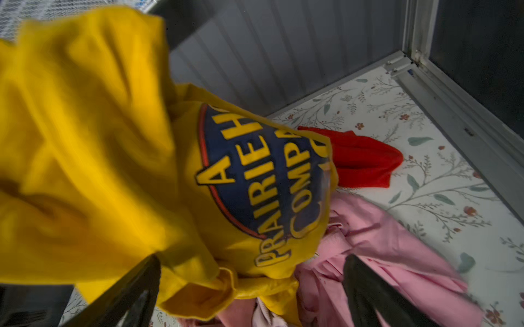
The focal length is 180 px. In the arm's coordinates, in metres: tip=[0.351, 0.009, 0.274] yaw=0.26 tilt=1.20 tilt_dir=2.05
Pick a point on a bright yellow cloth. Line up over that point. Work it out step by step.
Bright yellow cloth: at (119, 187)
Spot straight below the gripper: (332, 294)
Offset right in the image: about -0.031 m
Offset up in the image: about 0.021 m
Image right, in the arm's axes = (cos(yaw), sin(yaw)) = (cos(0.26), sin(0.26)) = (0.966, 0.257)
Image up, in the arm's axes = (-sin(yaw), cos(yaw)) = (-0.257, 0.966)
Move = offset right * image right + offset up * image up = -0.031 * (0.966, 0.257) + 0.021 * (-0.257, 0.966) = (-0.035, 0.012) m
Goal = tip + move = (0.351, 0.009) + (-0.035, 0.012) = (0.316, 0.021) m
Length of the move = sqrt((-0.035)^2 + 0.012^2) = 0.037 m
Already lined up (within 0.02 m)? 0.037 >= 0.02, so no
